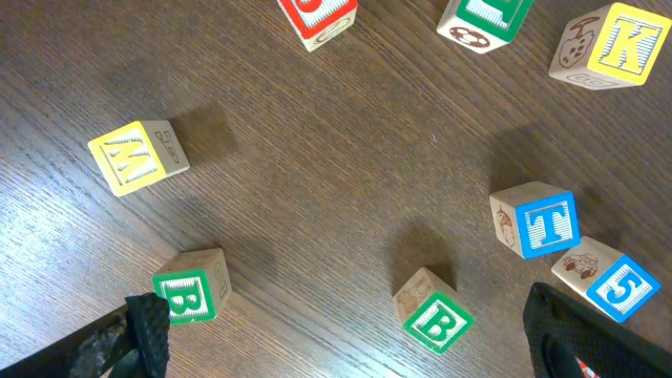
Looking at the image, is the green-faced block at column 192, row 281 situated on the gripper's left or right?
Left, I think.
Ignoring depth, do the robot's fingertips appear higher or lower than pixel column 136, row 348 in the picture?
In the picture, the robot's fingertips appear higher than pixel column 136, row 348.
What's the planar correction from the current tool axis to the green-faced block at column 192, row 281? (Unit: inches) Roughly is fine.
The gripper should go 3 inches to the left and 2 inches down.
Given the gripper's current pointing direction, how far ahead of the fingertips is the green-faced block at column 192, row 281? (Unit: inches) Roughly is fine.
3 inches in the pointing direction.
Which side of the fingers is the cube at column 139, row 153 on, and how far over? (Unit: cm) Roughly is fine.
10 centimeters to the left, roughly.
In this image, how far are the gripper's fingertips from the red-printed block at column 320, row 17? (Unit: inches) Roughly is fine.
Estimated at 5 inches.
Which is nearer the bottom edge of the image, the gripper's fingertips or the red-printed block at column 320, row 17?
The gripper's fingertips are nearer the bottom of the image than the red-printed block at column 320, row 17.
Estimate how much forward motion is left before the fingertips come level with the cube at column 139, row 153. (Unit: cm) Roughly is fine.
9 centimeters or so.
